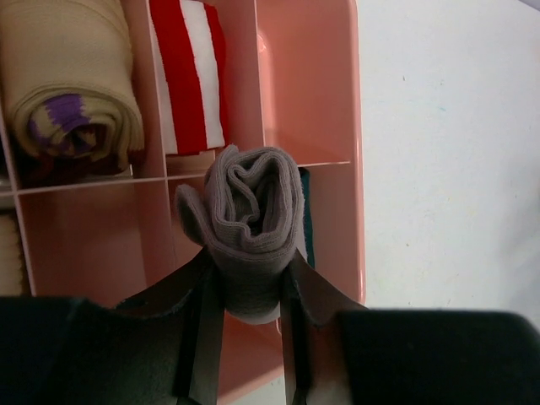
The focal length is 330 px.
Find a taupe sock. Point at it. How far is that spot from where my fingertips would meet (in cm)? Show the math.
Where the fingertips would meet: at (255, 244), depth ≈ 14.9 cm
Taupe sock: at (246, 217), depth ≈ 11.3 cm
Ahead = object depth − fingertip depth = 11.3 − 14.9 = -3.6 cm
Right of the fingertips ≈ -0.2 cm
Down from the fingertips ≈ -1.3 cm
Distance = √(ahead² + right² + down²) = √((-3.6)² + (-0.2)² + (-1.3)²) = 3.8 cm
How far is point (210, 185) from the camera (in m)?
0.112
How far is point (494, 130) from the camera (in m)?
0.514
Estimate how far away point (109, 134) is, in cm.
16.2
